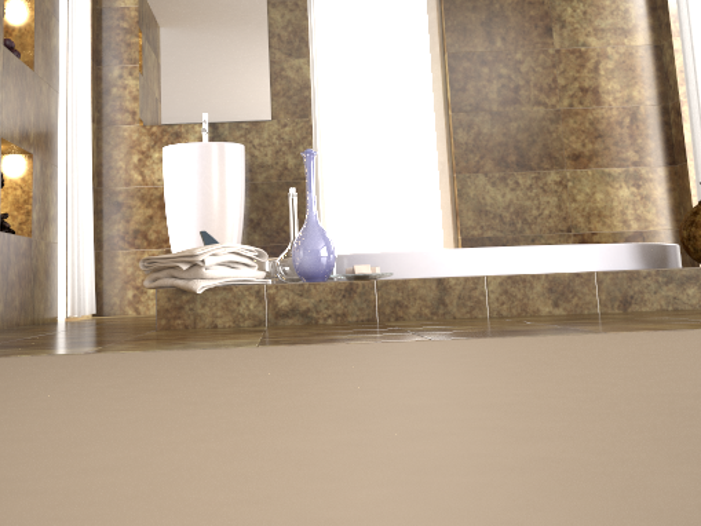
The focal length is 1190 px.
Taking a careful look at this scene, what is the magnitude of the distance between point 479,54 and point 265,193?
1505mm

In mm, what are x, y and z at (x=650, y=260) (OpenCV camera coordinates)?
(1001, -19, 4151)

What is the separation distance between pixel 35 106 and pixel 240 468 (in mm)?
4599

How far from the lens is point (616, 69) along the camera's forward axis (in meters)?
7.03

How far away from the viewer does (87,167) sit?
623 centimetres

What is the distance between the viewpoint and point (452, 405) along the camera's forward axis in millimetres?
1106

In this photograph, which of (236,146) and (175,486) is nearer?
(175,486)

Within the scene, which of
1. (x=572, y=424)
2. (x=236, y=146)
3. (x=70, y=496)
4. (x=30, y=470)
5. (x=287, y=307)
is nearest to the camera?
(x=70, y=496)

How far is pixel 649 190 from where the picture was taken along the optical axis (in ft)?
23.1

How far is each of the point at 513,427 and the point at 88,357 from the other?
1.42 metres

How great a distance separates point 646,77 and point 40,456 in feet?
21.7

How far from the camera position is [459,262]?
3.86 metres

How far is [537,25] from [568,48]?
0.22 meters

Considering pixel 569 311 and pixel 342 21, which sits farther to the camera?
pixel 342 21

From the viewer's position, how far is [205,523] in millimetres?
589

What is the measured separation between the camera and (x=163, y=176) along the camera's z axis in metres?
6.88

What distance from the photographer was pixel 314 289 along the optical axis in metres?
3.71

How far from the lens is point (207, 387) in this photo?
141 centimetres

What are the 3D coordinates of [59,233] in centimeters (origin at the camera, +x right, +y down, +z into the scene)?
(-160, -16, 661)

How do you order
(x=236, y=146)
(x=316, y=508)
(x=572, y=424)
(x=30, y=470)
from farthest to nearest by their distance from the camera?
(x=236, y=146)
(x=572, y=424)
(x=30, y=470)
(x=316, y=508)

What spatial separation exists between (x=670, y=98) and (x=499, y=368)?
581 cm

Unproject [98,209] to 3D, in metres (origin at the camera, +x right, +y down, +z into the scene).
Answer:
(-1.44, -0.30, 6.86)

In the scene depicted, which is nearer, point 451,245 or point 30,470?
point 30,470
